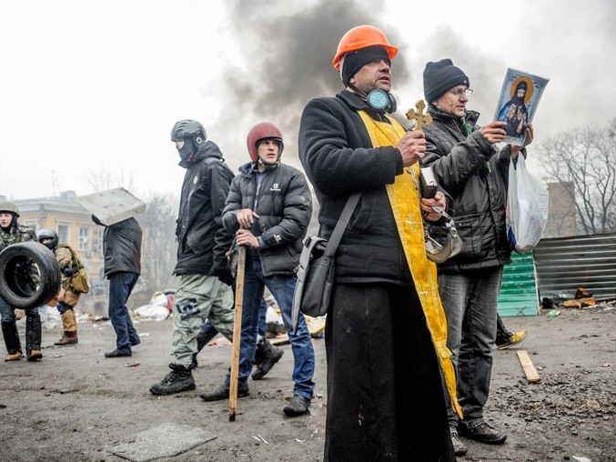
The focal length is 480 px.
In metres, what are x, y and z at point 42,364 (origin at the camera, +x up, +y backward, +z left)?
(-1.71, -6.18, 3.40)

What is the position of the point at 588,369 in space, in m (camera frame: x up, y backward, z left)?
(-1.30, -4.58, -2.64)

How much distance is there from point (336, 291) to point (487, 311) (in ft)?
4.74

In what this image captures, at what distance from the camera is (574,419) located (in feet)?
10.4

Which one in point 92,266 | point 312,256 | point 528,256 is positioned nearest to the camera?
point 312,256

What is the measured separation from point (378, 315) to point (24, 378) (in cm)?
486

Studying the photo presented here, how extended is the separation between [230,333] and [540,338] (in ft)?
15.1

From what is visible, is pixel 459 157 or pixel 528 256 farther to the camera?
pixel 528 256

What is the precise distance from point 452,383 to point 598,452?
1.24m

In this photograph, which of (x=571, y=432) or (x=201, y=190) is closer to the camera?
(x=571, y=432)

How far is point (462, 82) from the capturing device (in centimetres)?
307

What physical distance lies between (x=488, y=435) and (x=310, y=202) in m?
2.13

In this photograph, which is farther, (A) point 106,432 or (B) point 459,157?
(A) point 106,432

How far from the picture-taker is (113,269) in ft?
21.7

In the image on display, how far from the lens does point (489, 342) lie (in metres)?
3.01

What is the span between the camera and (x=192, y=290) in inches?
173

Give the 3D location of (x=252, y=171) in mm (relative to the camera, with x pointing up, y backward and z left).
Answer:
(512, -4161, 477)

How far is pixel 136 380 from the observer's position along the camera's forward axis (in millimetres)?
4953

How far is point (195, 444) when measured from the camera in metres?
2.94

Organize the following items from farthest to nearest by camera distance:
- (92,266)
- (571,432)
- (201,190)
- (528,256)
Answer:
1. (92,266)
2. (528,256)
3. (201,190)
4. (571,432)

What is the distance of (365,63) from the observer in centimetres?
221

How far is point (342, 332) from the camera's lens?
77.0 inches

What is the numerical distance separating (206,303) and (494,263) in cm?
260
